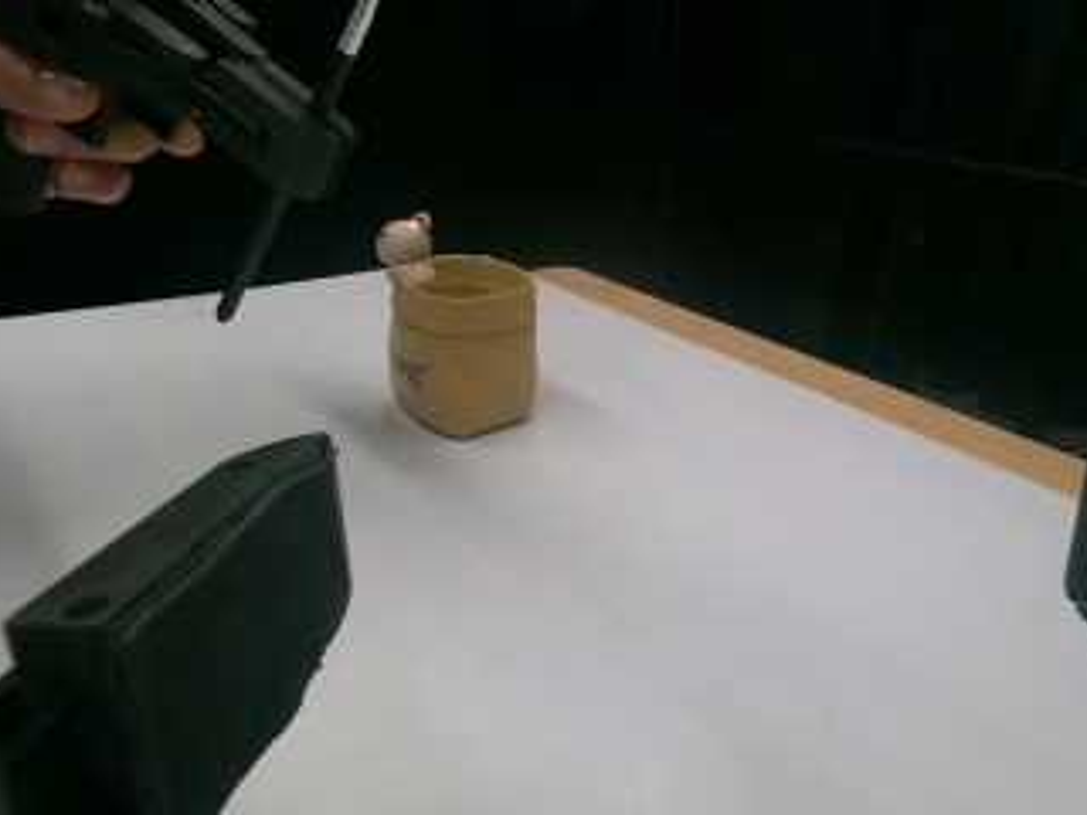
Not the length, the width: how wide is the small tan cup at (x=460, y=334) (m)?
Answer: 0.073 meters or so.
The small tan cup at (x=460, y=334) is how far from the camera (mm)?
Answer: About 361 millimeters from the camera.
